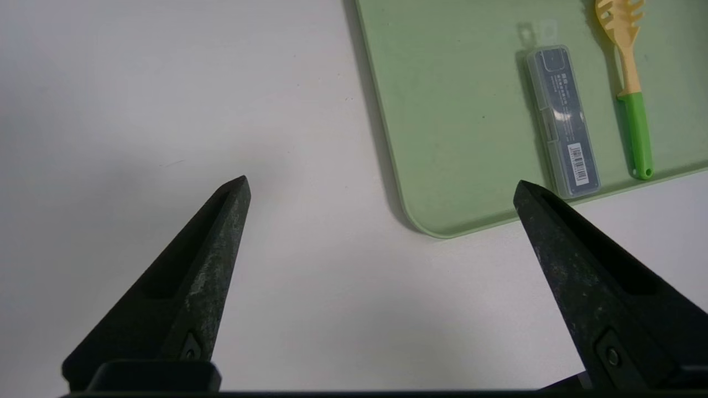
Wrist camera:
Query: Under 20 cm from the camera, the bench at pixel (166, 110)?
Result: no
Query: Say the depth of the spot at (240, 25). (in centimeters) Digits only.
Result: 25.2
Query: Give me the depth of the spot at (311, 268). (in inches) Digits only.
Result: 10.0
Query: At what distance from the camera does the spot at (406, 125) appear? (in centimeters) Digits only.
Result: 27.2
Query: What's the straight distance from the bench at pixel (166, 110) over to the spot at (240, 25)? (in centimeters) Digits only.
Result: 8.0
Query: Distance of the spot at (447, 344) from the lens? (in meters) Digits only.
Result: 0.273
